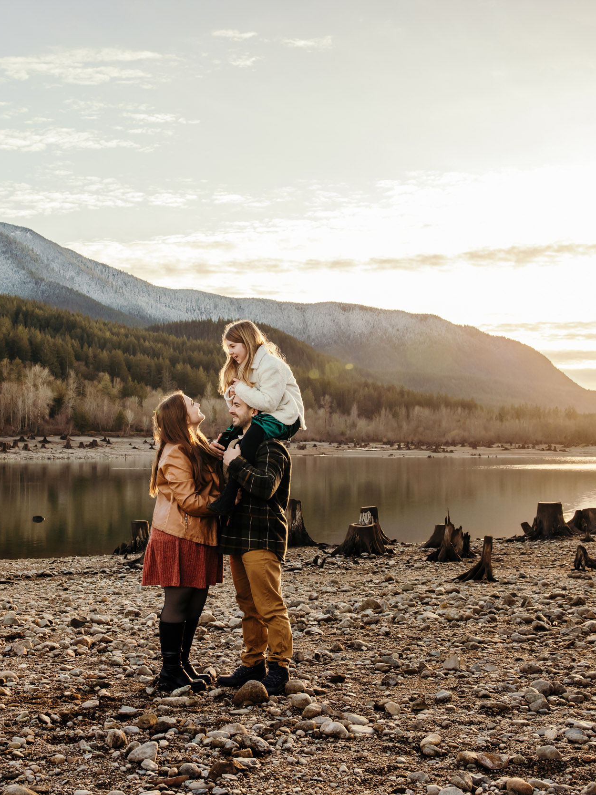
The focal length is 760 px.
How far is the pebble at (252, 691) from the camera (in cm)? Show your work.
Endpoints: (232, 699), (268, 699)
True span ≈ 26.5 cm
Apparent span = 268 − 232 = 36 px
Distance = focal length × true span / apparent span = 760 × 26.5 / 36 = 559.4 cm
